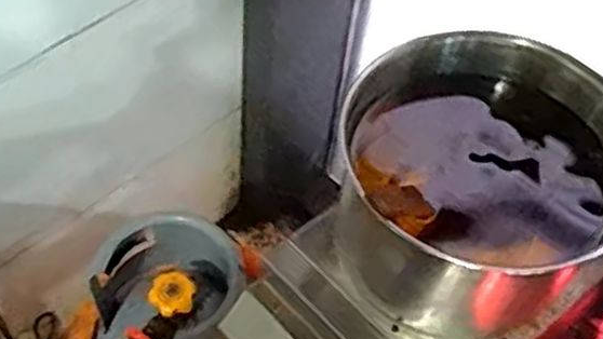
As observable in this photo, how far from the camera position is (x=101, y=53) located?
0.921 metres

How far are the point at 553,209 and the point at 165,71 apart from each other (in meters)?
0.613

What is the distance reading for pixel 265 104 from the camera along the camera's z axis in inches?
46.89

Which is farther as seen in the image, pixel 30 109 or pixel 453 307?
pixel 30 109

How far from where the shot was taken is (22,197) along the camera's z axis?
96.6cm

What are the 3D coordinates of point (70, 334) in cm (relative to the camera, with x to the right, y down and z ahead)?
(-37.3, 26.5, 119.5)

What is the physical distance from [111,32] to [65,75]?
0.244 feet

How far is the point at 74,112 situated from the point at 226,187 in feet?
1.326

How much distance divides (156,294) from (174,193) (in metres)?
0.288

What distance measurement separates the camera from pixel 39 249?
1.049 metres

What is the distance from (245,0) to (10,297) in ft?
1.762

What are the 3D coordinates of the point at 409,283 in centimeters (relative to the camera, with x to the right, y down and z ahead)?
(7.9, 8.6, 58.1)

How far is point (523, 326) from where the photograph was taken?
577mm

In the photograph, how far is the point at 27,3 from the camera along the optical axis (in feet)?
2.590

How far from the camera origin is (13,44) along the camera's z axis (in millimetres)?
810

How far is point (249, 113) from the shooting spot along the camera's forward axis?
3.904 ft

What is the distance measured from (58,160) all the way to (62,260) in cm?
19.2

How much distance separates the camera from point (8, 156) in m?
0.908

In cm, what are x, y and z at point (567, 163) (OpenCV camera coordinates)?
(17.9, -0.2, 55.4)
